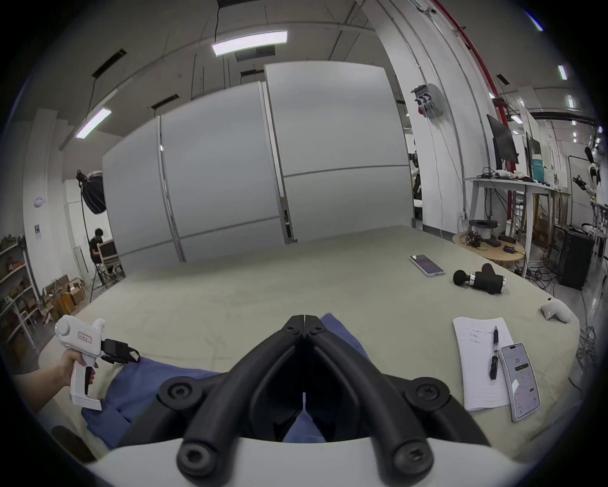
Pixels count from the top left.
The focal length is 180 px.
**Question:** How far is the spot at column 457, row 202 from me, looking through this camera?
a. 0.90 meters b. 1.47 meters
**Answer:** b

**Question:** Estimate, in the real 3D scene, the distance from the spot at column 375, row 156 to the spot at column 224, row 175.
a. 0.74 meters b. 1.27 meters c. 2.20 meters
**Answer:** b

**Question:** Estimate depth: the spot at column 214, row 171.
a. 6.66 meters b. 2.20 meters c. 3.83 meters d. 1.27 meters
**Answer:** d

